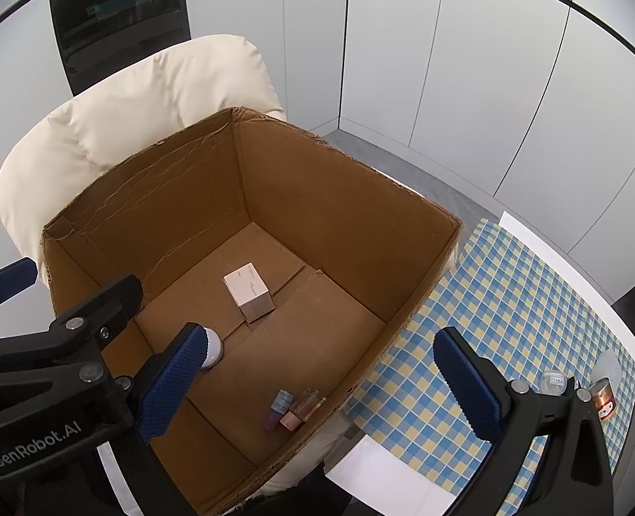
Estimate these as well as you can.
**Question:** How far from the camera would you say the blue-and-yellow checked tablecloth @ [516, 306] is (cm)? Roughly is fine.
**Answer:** 33 centimetres

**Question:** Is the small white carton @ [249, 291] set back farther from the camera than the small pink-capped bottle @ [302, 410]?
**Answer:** yes

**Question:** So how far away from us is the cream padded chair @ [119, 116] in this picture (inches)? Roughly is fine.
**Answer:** 11 inches

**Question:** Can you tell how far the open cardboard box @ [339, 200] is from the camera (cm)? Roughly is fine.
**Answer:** 27 centimetres

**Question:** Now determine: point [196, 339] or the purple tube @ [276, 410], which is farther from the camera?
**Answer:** the purple tube @ [276, 410]

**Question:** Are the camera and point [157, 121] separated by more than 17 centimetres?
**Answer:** yes

